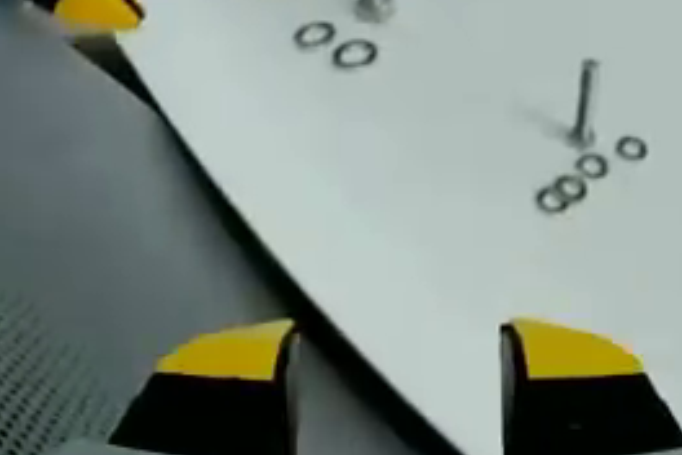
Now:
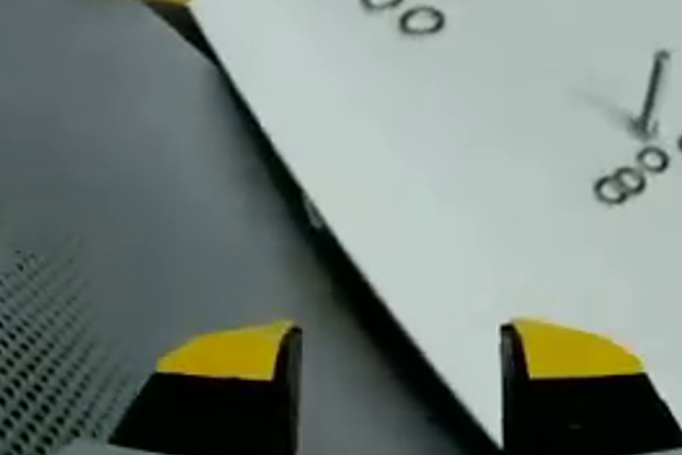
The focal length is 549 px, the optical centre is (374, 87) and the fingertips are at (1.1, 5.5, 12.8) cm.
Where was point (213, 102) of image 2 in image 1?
[159, 151]
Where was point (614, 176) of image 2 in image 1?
[554, 186]
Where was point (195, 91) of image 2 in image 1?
[141, 142]
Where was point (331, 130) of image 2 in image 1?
[274, 170]
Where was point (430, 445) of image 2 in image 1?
out of view
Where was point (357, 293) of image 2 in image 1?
[320, 330]
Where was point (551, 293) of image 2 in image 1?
[515, 304]
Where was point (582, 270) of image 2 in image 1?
[531, 282]
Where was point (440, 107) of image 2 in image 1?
[378, 137]
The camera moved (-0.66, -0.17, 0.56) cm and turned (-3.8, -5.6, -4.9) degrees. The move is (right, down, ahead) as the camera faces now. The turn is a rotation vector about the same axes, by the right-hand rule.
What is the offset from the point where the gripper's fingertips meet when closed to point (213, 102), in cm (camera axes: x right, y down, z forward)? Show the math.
Match in image 1: (159, 151)
Lens distortion: small
Without the rotation = (159, 151) rotated by (3.8, 5.6, 4.9) degrees = (217, 97)
Shift in y = 97 - 102 = -5 px, too small to triangulate
Depth by eye ≈ 36.2 cm
Right of the camera ≈ -11.0 cm
Down from the camera ≈ 1.0 cm
From the fingertips = (right, down, depth) - fingertips = (-11.0, 1.0, 36.2) - (1.1, 5.5, 12.8) = (-12.1, -4.5, 23.4) cm
If I closed now, would that point be between the fingertips? no
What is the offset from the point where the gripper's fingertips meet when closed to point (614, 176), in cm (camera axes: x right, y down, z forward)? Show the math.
Match in image 1: (554, 186)
Lens distortion: too large to triangulate
Depth by eye ≈ 28.0 cm
Right of the camera ≈ 13.3 cm
Down from the camera ≈ 4.9 cm
From the fingertips = (right, down, depth) - fingertips = (13.3, 4.9, 28.0) - (1.1, 5.5, 12.8) = (12.2, -0.6, 15.2) cm
If I closed now, would that point be between the fingertips? no
